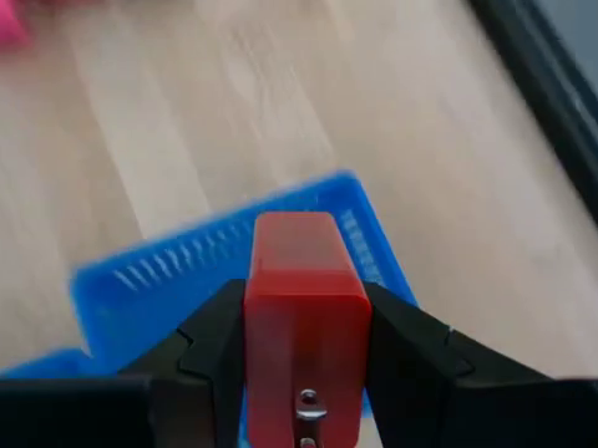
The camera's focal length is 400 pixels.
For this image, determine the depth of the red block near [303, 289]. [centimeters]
8.3

